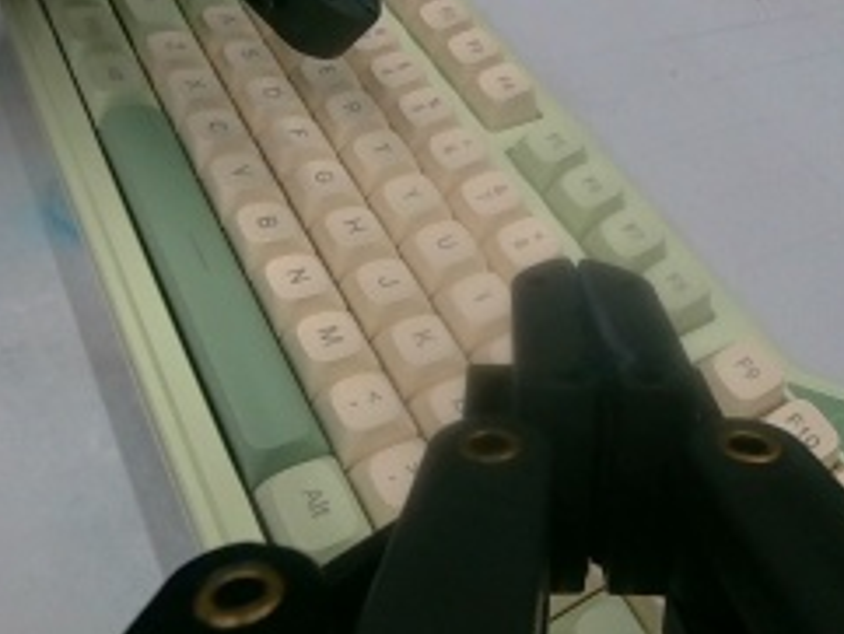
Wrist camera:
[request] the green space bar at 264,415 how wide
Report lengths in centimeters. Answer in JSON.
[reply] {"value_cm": 1.8}
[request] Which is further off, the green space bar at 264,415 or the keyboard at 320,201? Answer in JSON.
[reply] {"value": "keyboard"}
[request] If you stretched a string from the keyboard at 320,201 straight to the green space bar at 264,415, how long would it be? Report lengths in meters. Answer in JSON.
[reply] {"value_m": 0.063}
